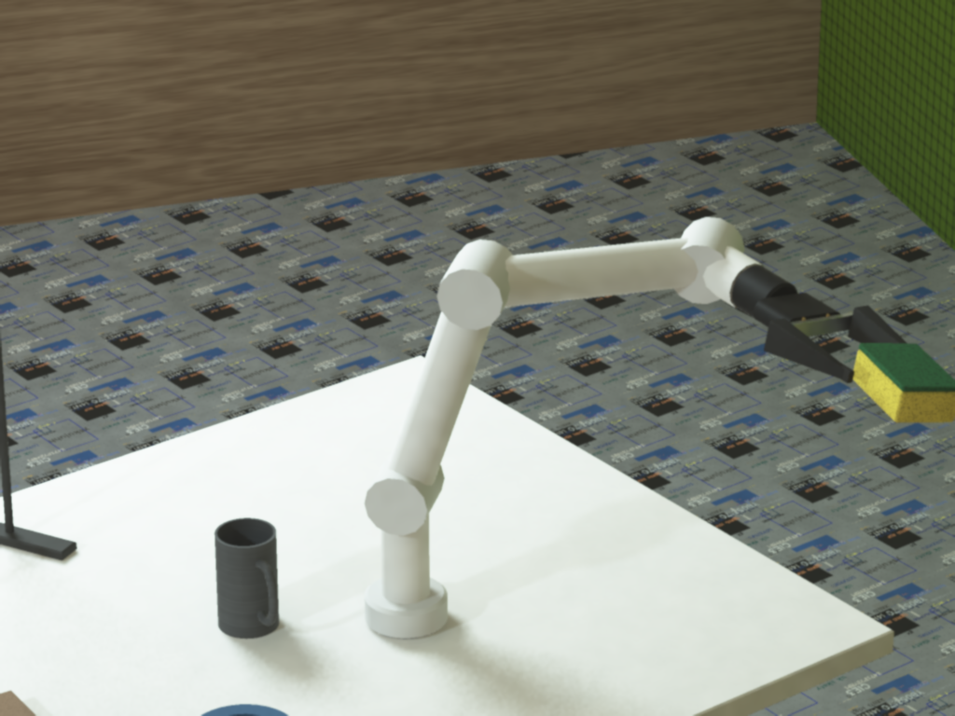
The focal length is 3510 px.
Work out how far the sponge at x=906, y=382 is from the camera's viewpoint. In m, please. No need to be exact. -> 3.5 metres
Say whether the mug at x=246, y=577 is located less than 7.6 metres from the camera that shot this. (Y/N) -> Y
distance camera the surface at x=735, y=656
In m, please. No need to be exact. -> 3.7 metres
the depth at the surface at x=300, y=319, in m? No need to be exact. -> 6.7 metres
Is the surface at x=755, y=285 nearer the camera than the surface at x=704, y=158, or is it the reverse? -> the surface at x=755, y=285
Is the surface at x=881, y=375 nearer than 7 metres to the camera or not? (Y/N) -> Y
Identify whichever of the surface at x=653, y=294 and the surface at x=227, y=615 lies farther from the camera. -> the surface at x=653, y=294
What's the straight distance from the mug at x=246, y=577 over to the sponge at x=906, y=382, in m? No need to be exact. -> 0.8 metres
